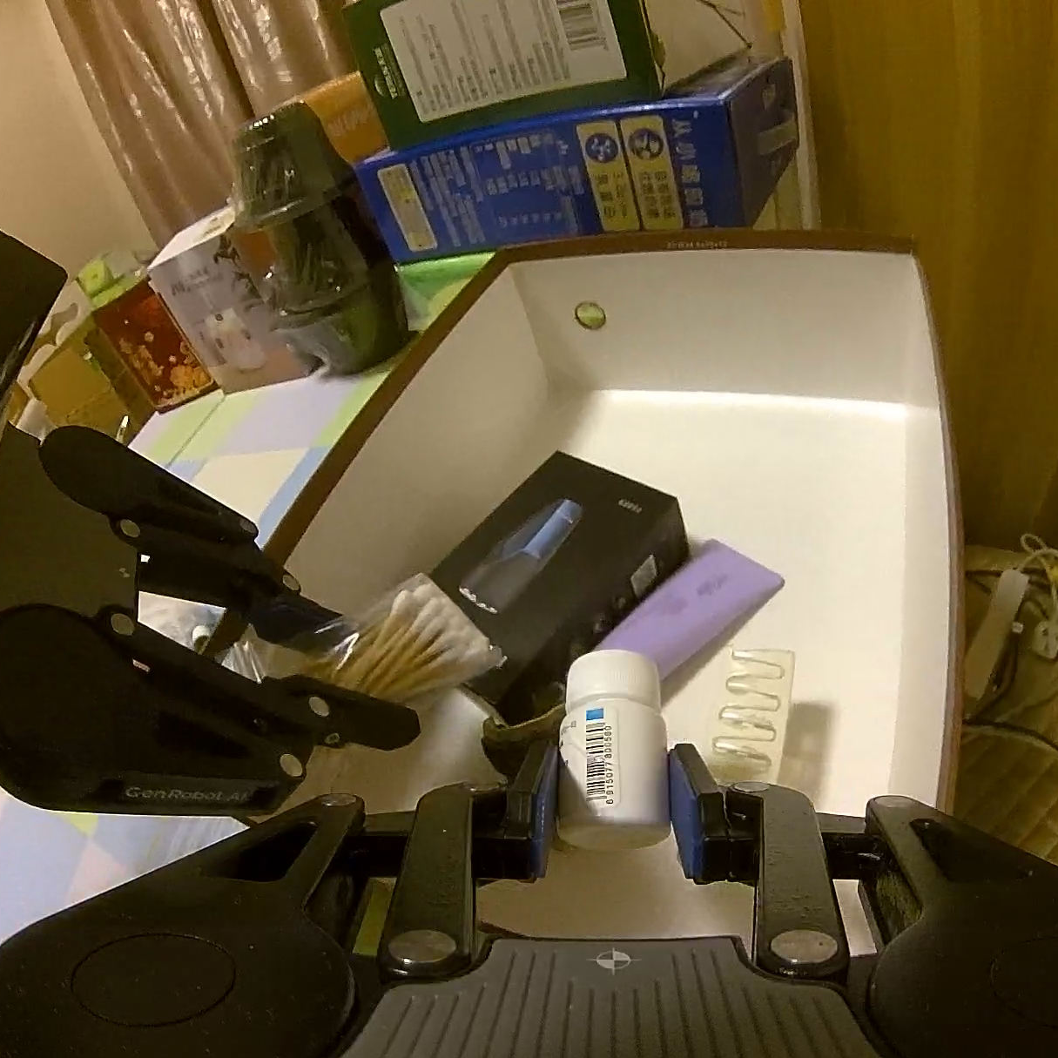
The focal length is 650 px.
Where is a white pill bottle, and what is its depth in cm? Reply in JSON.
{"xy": [614, 748], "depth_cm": 13.3}
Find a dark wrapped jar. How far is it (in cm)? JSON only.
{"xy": [309, 234], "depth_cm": 42.4}
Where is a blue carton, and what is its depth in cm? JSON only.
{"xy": [578, 175], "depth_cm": 33.8}
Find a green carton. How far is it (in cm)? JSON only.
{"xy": [509, 52], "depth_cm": 27.8}
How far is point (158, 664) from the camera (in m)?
0.129
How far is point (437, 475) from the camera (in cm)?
33.1
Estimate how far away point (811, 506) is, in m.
0.333
